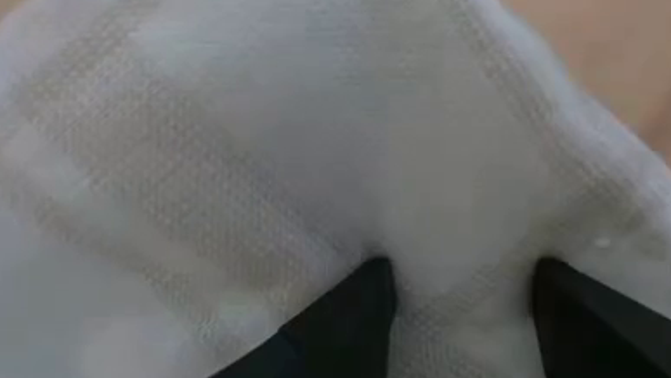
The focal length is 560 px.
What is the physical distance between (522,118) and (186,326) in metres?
0.078

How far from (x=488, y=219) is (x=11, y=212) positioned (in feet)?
0.312

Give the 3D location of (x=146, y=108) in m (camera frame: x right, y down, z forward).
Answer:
(-0.036, -0.016, 0.112)

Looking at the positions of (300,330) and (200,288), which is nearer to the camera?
(300,330)

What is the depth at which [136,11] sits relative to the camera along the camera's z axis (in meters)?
0.113

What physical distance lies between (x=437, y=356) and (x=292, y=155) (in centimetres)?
4.8

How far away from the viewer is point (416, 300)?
108mm

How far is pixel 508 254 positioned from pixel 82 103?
8.8 cm

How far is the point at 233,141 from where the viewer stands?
4.35 inches

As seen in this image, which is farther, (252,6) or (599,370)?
(252,6)

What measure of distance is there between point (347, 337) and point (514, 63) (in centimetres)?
6.2

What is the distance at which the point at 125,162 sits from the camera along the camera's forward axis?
114mm

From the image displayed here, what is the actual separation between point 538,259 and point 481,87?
0.114 feet

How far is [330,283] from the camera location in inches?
4.40

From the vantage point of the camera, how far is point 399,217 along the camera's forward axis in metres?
0.108

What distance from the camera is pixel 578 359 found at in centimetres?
7.9

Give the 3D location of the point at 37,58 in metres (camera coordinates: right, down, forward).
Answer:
(-0.059, -0.026, 0.118)

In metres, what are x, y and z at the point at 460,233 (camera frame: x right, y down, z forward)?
(0.024, 0.008, 0.106)

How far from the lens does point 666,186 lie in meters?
0.101

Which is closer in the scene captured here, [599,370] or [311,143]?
[599,370]

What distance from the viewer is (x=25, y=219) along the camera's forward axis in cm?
11.9
